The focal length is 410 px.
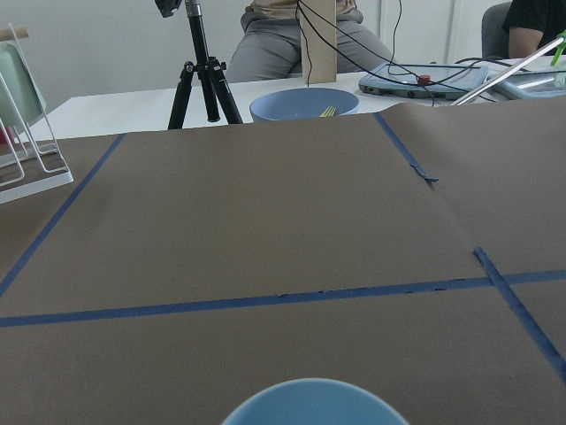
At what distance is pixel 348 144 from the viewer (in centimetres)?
55.2

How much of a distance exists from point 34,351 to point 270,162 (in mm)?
325

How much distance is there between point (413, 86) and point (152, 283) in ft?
2.853

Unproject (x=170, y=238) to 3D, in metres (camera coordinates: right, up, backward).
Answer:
(-0.108, -0.023, -0.393)

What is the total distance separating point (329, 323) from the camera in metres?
0.289

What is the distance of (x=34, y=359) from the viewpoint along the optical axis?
0.921 ft

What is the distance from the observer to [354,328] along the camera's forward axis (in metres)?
0.284

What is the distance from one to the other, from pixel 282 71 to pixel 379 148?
999mm

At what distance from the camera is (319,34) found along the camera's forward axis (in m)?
1.116

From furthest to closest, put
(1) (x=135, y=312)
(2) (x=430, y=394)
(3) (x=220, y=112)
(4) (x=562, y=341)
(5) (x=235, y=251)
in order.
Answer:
1. (3) (x=220, y=112)
2. (5) (x=235, y=251)
3. (1) (x=135, y=312)
4. (4) (x=562, y=341)
5. (2) (x=430, y=394)

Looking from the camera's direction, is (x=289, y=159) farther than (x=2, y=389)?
Yes

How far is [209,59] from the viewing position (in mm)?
663

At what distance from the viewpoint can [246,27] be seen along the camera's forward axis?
5.047 ft

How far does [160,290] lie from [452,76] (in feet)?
3.230

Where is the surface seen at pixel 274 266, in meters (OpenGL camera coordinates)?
(-0.007, -0.044, -0.346)

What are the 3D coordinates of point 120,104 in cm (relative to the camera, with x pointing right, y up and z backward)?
(-45.4, 30.9, -114.8)

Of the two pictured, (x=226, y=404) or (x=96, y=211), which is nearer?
(x=226, y=404)

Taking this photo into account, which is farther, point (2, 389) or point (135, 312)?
point (135, 312)

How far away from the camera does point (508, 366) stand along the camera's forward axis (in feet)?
0.821

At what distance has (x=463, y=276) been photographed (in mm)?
320

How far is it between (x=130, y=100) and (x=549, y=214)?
1091 mm

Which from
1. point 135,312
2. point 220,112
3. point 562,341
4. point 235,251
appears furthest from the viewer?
point 220,112

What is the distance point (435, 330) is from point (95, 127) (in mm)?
944
